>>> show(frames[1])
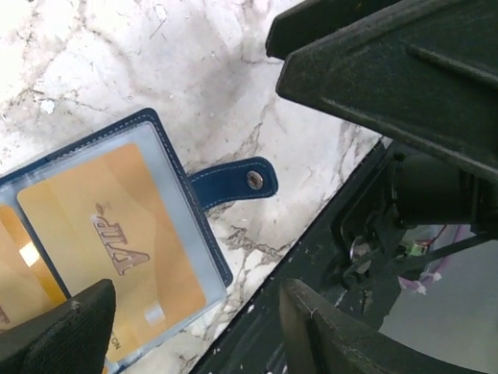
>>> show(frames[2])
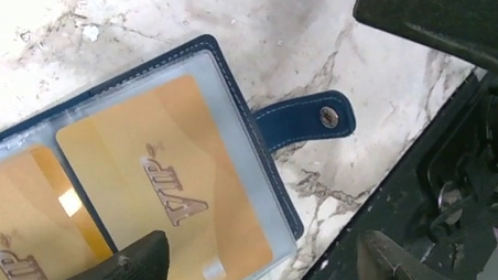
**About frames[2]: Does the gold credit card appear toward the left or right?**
Left

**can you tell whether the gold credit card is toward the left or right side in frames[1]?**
Left

